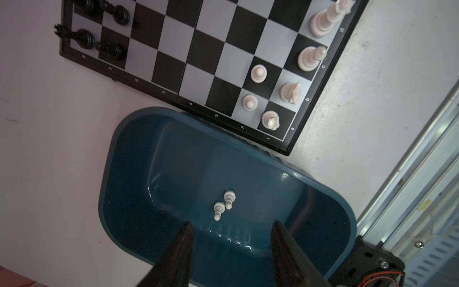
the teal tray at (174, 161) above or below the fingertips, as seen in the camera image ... Above.
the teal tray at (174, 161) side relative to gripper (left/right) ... Left.
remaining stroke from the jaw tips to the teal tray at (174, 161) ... 4.8in.
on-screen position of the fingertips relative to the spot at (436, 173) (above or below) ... Below.
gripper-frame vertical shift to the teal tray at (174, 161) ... Down 1.2in.
